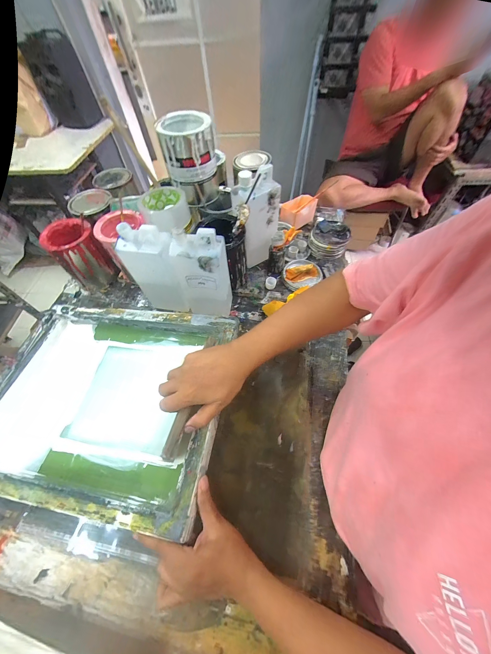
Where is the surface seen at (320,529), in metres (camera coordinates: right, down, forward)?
(0.116, 0.313, 0.360)

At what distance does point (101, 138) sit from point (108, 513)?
185.6 centimetres

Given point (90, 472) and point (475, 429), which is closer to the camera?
point (475, 429)

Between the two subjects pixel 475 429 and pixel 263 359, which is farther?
pixel 263 359

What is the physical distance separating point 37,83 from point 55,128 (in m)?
0.207

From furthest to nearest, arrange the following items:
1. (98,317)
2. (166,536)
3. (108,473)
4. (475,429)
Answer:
(98,317) > (108,473) > (166,536) > (475,429)

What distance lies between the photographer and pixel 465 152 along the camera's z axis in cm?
141.3

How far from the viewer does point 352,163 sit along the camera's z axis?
1.519 meters

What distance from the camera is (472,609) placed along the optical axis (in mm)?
151

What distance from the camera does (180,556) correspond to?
296 millimetres

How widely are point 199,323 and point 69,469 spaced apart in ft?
1.091

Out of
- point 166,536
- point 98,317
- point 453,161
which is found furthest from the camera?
point 453,161

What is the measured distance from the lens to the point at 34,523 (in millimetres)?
377

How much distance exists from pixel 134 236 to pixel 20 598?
1.878ft

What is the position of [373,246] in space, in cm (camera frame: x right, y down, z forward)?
(101.7, -64.1, 184.4)

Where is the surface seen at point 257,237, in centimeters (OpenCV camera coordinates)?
(2.8, -21.7, 56.4)

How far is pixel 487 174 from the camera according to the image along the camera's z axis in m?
1.444

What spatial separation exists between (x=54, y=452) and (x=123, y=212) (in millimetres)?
505

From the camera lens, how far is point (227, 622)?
313 mm

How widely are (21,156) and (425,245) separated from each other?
6.017ft

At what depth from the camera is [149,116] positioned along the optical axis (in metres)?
1.587

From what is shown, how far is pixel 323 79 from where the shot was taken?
1330 millimetres
